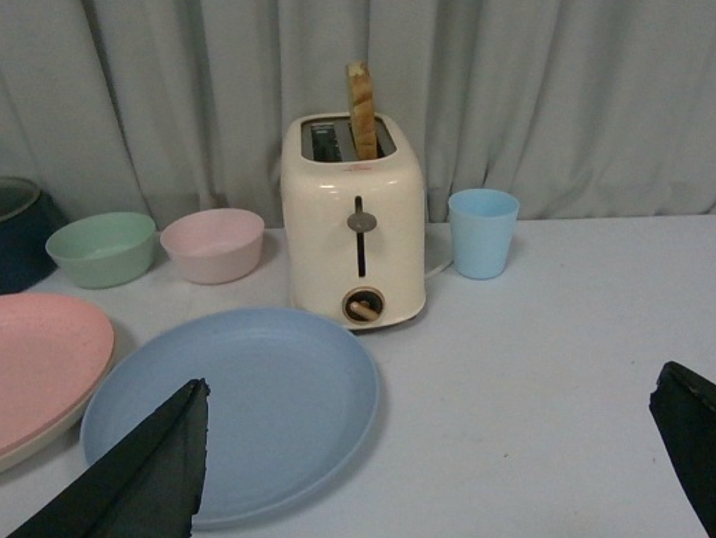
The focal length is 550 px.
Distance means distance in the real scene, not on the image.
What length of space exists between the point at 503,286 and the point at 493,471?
0.248 metres

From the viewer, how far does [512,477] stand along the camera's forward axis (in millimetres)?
395

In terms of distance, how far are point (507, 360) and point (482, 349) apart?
0.025m

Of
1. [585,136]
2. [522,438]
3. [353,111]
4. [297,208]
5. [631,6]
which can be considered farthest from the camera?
[585,136]

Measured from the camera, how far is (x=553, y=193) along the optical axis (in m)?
0.696

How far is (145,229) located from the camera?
67.1 cm

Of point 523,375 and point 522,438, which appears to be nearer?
point 522,438

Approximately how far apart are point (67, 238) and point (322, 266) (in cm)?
35.0

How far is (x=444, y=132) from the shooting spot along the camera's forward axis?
0.648 metres

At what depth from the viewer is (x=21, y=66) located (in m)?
0.586

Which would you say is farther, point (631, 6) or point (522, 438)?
point (631, 6)

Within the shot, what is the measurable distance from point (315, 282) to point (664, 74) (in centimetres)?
47.0

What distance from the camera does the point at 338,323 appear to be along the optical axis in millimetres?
519

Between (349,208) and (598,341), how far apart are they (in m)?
0.275

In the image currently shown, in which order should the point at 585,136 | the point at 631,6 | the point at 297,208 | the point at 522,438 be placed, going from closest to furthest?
the point at 522,438 → the point at 297,208 → the point at 631,6 → the point at 585,136

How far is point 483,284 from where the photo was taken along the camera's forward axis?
23.99 inches

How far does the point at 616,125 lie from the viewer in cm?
64.9

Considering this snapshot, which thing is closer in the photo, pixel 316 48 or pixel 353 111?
pixel 353 111

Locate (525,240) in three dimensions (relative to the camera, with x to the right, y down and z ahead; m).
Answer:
(0.212, -0.037, 0.690)

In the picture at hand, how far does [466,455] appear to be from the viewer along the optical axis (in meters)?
0.412

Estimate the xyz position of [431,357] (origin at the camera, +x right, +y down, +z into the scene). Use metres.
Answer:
(0.069, 0.083, 0.508)

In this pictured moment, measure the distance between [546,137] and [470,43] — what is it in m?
0.149

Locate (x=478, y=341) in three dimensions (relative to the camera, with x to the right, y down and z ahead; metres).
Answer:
(0.117, 0.070, 0.527)
